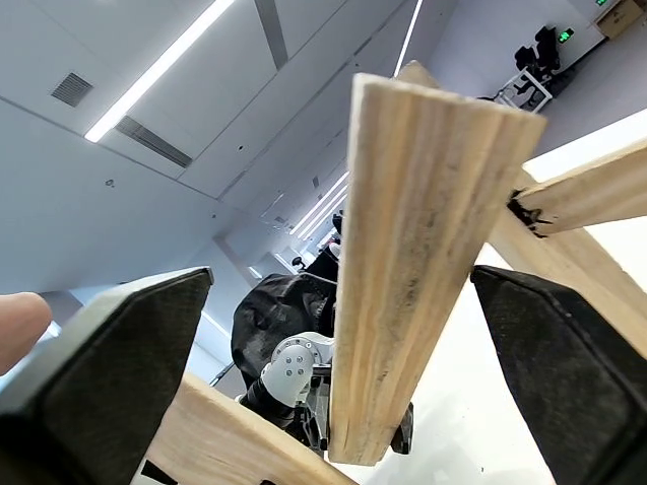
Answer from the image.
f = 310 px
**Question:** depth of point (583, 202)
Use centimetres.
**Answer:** 11.2 cm

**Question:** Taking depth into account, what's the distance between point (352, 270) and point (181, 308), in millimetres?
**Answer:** 48 mm

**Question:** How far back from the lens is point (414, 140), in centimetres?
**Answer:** 7.2 cm

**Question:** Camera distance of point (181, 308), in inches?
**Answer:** 3.2 in

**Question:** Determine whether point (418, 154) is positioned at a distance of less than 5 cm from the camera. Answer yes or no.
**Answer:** No

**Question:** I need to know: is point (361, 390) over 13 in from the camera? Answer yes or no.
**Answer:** No

